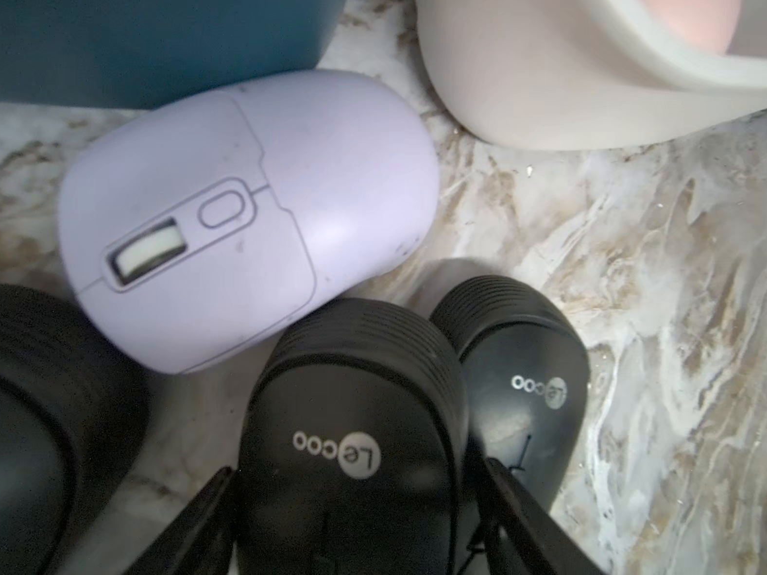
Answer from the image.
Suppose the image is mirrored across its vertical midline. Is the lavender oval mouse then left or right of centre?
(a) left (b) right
(b) right
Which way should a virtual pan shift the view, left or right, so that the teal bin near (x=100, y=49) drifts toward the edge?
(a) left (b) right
(b) right
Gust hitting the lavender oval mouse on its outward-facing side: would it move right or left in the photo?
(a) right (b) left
(a) right
